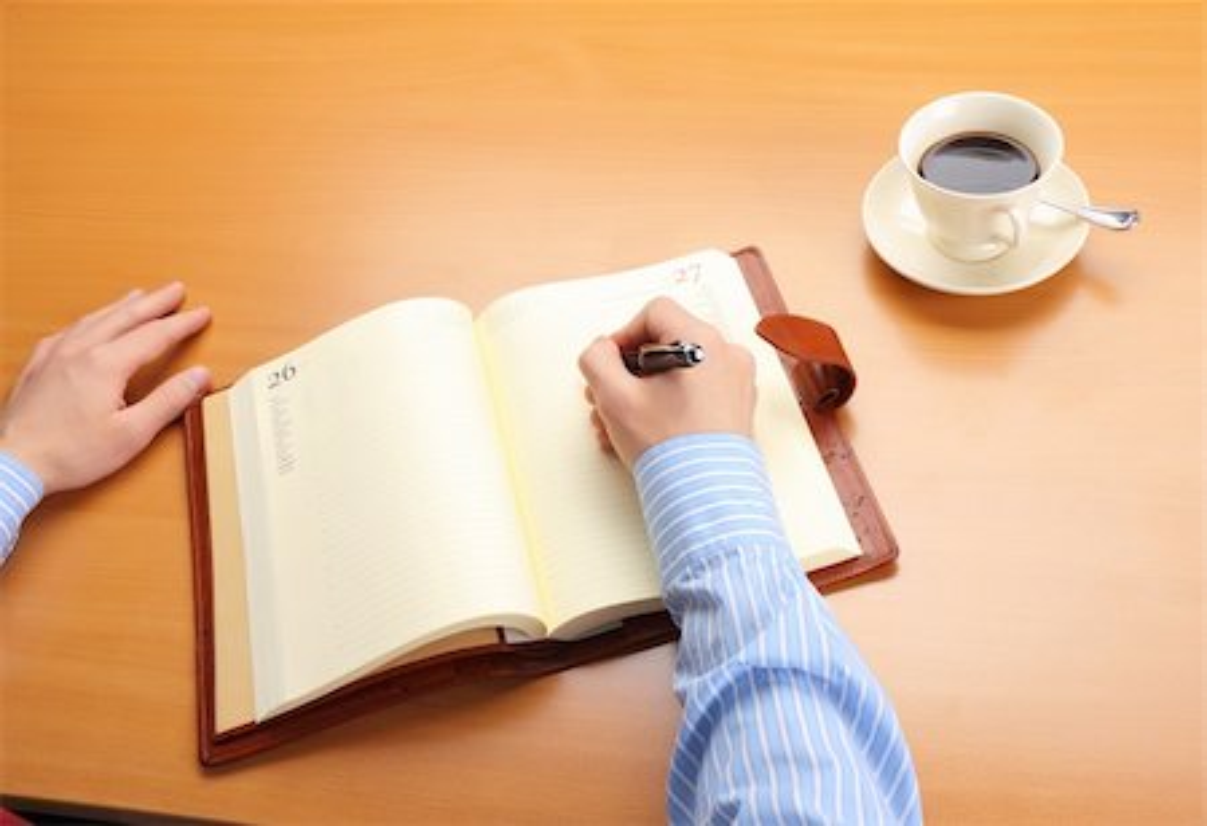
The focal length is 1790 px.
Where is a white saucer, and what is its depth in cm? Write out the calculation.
Position in the image: (961, 274)
Edges: (865, 229), (1084, 242)
Span in the image = √((1084 − 865)² + (242 − 229)²) = 219 px
Physical span ≈ 13.4 cm
Depth = focal length × physical span ÷ span in the image = 1790 × 13.4 ÷ 219 = 109.5 cm
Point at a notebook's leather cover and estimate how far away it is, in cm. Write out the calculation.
Position in the image: (540, 650)
Edges: (202, 698), (851, 451)
Span in the image = √((851 − 202)² + (698 − 451)²) = 694 px
Physical span ≈ 37.4 cm
Depth = focal length × physical span ÷ span in the image = 1790 × 37.4 ÷ 694 = 96.5 cm
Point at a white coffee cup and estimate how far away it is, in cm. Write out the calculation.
Position in the image: (966, 207)
Edges: (964, 258), (993, 92)
Span in the image = √((993 − 964)² + (258 − 92)²) = 169 px
Physical span ≈ 10.0 cm
Depth = focal length × physical span ÷ span in the image = 1790 × 10.0 ÷ 169 = 105.9 cm
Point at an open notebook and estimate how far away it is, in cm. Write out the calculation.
Position in the image: (462, 502)
Edges: (199, 588), (795, 390)
Span in the image = √((795 − 199)² + (588 − 390)²) = 628 px
Physical span ≈ 35.0 cm
Depth = focal length × physical span ÷ span in the image = 1790 × 35.0 ÷ 628 = 99.8 cm
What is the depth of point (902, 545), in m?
0.98
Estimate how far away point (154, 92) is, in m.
1.28
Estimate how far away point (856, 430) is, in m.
1.03
